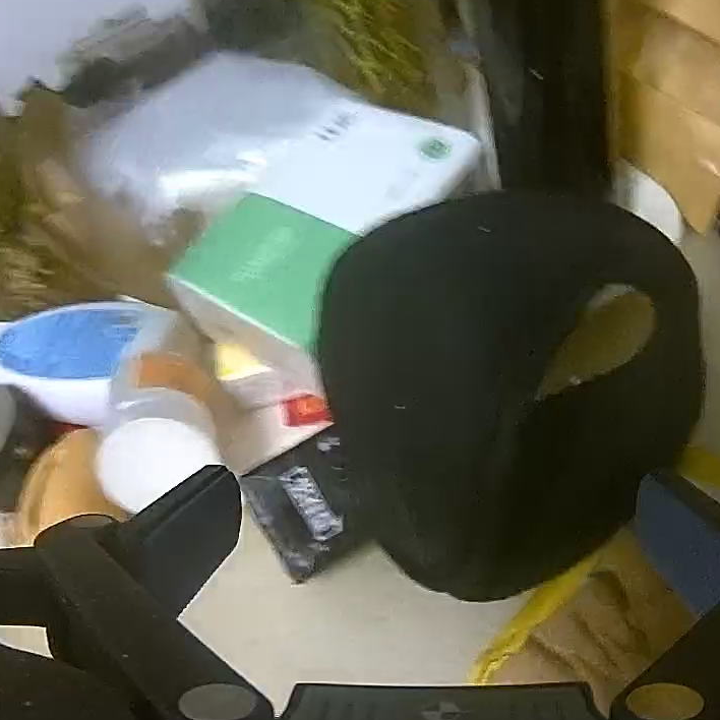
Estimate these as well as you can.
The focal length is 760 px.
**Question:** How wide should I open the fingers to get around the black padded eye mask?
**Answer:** Around 128mm, I'd say.

